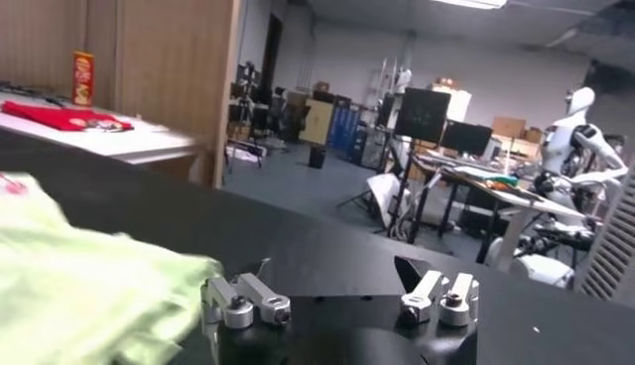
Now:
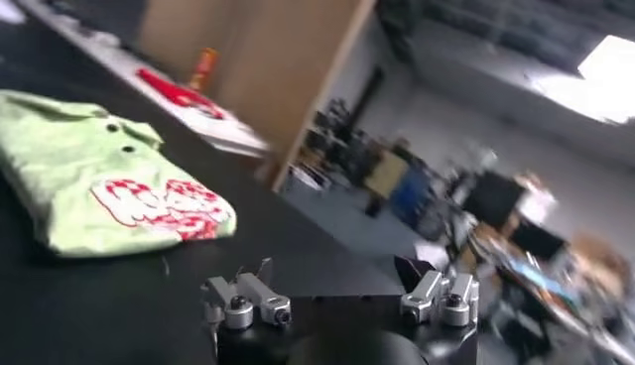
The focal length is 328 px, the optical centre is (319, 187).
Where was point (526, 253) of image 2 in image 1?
[462, 153]
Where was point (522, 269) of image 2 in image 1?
[464, 168]
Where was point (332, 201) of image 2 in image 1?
[274, 167]
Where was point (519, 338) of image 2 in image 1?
[476, 227]
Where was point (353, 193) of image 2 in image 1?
[292, 152]
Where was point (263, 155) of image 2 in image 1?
[192, 151]
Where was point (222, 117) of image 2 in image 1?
[131, 126]
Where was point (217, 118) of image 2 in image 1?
[126, 129]
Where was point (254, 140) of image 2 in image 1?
[176, 138]
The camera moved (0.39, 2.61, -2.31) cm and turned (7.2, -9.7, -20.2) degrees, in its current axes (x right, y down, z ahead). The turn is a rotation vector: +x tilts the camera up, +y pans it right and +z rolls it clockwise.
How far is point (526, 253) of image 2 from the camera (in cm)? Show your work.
Match in image 1: (462, 153)
Lens distortion: small
With the camera's turn undone = (462, 153) rotated by (-7.2, 9.7, 20.2) degrees = (530, 259)
Disparity in y = 259 - 253 = 6 px, too small to triangulate
Estimated depth: about 346.9 cm
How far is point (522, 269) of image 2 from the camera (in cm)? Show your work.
Match in image 1: (464, 168)
Lens distortion: small
With the camera's turn undone = (464, 168) rotated by (-7.2, 9.7, 20.2) degrees = (527, 276)
Disparity in y = 276 - 269 = 7 px, too small to triangulate
Estimated depth: about 175.8 cm
